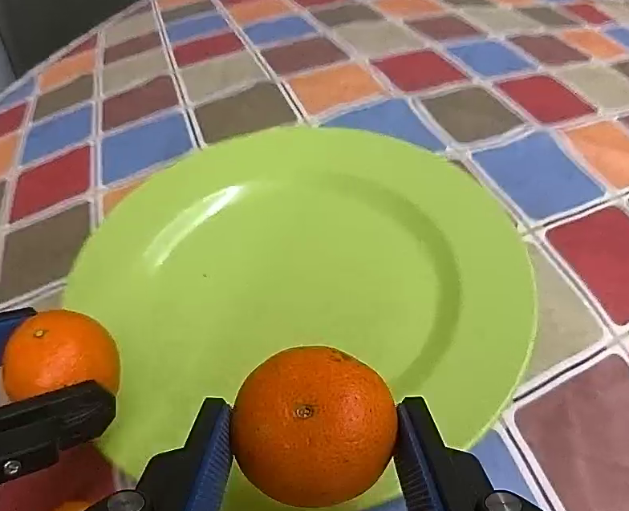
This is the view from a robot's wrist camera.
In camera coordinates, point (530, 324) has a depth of 18.8 cm.
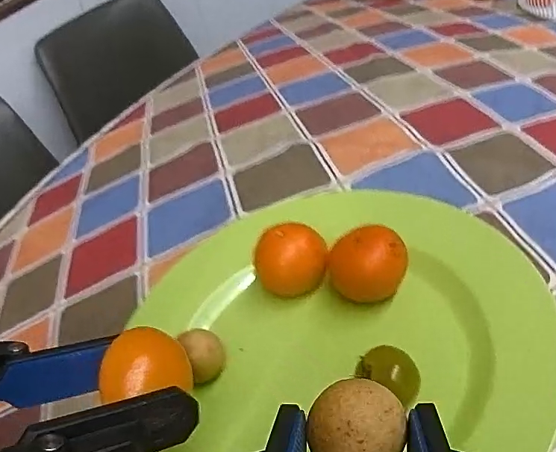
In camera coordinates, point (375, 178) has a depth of 32.0 cm.
